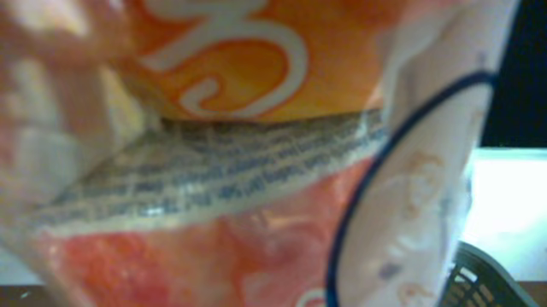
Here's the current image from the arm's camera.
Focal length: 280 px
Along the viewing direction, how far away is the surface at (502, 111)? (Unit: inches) Estimated at 21.3 in.
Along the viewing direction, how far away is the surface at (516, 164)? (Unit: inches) Estimated at 21.6 in.
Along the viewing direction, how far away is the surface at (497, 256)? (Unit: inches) Estimated at 27.4 in.
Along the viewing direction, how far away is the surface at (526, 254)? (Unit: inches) Estimated at 27.4 in.
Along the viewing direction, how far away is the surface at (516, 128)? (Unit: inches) Estimated at 22.0 in.
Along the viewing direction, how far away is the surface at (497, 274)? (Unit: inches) Estimated at 17.4 in.
